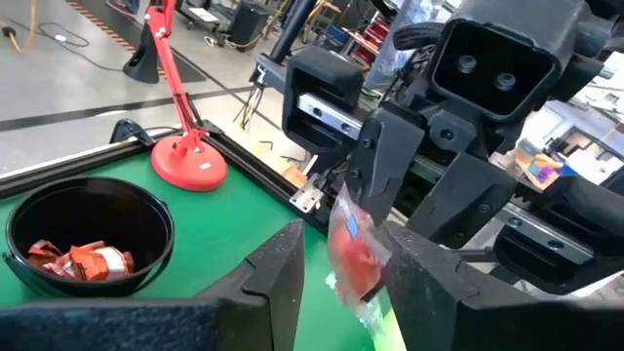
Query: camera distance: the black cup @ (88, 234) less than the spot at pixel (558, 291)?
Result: No
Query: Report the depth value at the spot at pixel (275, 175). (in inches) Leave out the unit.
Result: 30.8
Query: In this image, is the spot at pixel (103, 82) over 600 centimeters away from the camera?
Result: No
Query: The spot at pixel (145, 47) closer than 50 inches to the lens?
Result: No
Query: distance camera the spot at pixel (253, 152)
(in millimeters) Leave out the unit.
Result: 822
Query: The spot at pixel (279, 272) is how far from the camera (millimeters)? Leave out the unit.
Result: 68
